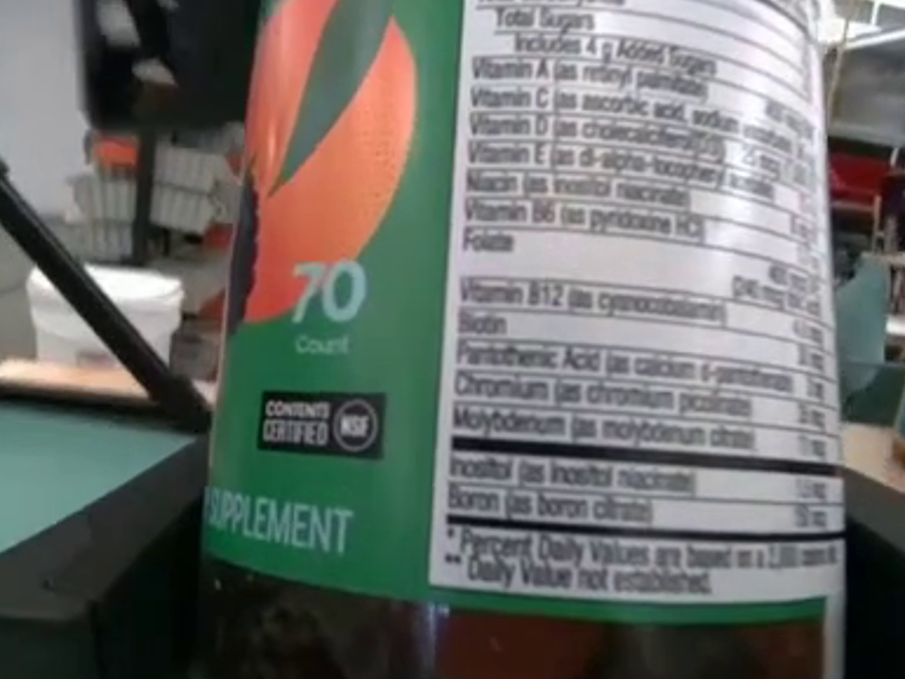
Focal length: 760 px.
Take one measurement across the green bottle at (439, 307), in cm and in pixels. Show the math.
True span ≈ 5.8 cm
Edge pixels: (229, 307), (830, 307)
Span in the image = 830 - 229 = 601 px
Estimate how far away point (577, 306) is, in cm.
6.1
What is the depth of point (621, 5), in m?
0.07
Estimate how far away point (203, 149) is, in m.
2.60
